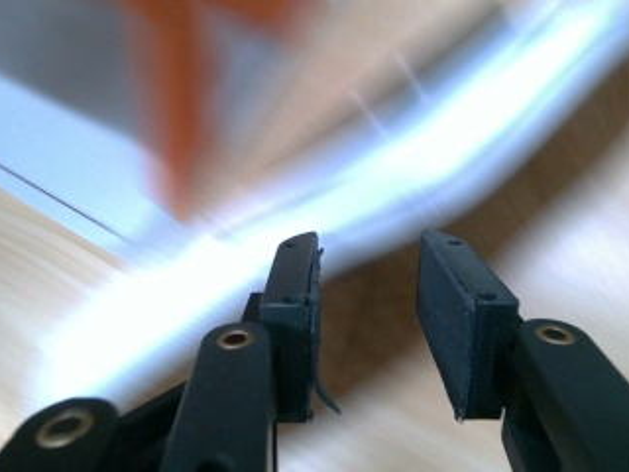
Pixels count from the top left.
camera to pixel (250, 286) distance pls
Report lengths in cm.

I'd say 21.0 centimeters.

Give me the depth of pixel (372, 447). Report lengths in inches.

Maybe 7.0 inches.

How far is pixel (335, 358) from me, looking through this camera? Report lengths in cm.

About 19.3 centimeters.

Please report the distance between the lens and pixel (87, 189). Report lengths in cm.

Roughly 23.5 centimeters.

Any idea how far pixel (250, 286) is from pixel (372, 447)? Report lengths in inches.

Somewhere around 3.6 inches.

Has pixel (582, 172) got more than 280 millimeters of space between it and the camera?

No.

